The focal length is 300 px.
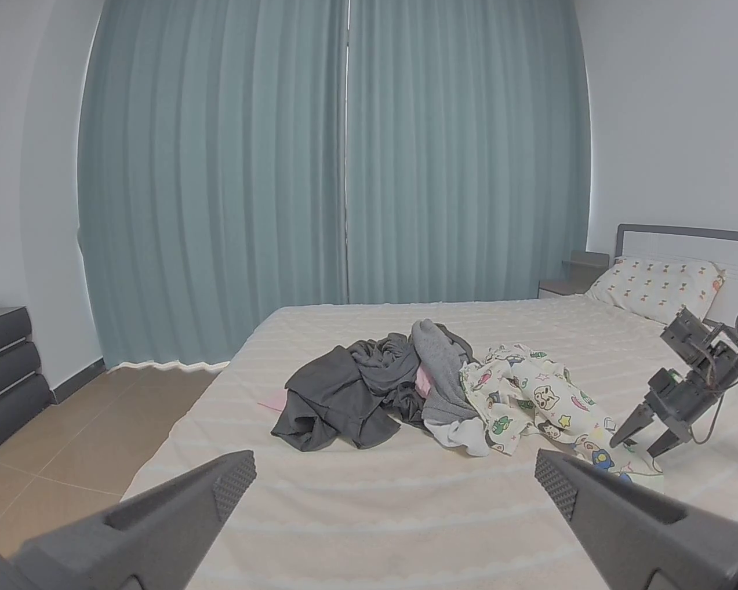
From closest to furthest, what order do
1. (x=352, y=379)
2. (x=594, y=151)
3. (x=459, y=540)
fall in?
(x=459, y=540), (x=352, y=379), (x=594, y=151)

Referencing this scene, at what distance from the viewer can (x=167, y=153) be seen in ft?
4.68

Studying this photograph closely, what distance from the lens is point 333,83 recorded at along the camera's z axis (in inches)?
56.63

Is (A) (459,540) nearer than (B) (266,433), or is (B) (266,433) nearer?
(A) (459,540)

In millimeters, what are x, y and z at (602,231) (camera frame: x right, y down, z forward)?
(1539, -440, 1637)

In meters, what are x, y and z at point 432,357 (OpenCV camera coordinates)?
(0.117, 0.116, 0.541)

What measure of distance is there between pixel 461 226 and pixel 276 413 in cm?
146.8

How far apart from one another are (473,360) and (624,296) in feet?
3.64

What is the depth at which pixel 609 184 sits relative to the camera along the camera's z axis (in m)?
1.53

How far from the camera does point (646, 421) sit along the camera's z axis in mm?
290

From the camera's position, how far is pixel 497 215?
5.521 ft

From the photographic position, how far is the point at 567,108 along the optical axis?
1.58 meters

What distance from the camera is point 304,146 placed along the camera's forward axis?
58.65 inches

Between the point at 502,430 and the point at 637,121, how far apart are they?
199.0cm

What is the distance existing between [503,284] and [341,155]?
3.993ft

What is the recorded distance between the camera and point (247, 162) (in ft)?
4.90

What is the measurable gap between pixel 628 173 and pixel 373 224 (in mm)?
1598

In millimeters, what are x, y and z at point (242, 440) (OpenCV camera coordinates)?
(-229, 254, 480)

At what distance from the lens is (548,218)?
1.77 metres

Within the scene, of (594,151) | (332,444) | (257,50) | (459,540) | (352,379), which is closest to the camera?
(459,540)

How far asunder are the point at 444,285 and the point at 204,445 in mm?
1490

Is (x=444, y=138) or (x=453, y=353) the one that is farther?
(x=444, y=138)

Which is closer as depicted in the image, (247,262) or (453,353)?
(453,353)
